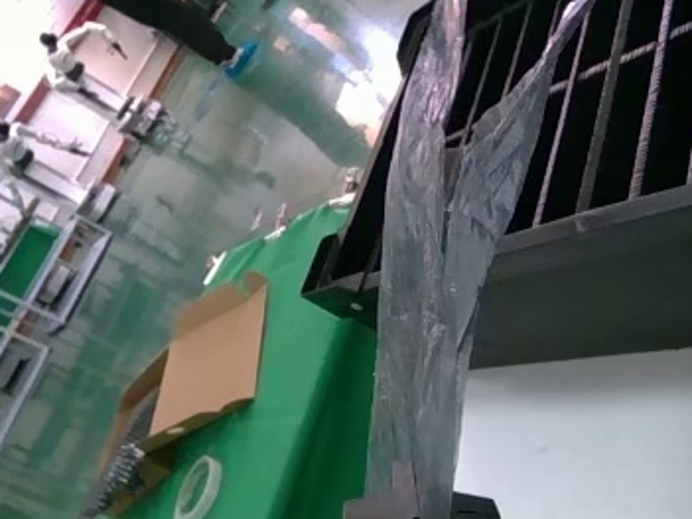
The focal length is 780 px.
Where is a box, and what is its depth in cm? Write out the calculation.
Location: (204, 375)
Edge pixels: (108, 513), (266, 279)
Apparent span = sqrt((266 - 108)**2 + (513 - 279)**2) = 282 px
Actual span ~ 43.8 cm
Distance = focal length * actual span / apparent span = 780 * 43.8 / 282 = 121.1 cm
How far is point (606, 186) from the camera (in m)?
0.489
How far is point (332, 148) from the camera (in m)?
3.611
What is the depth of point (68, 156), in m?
7.243
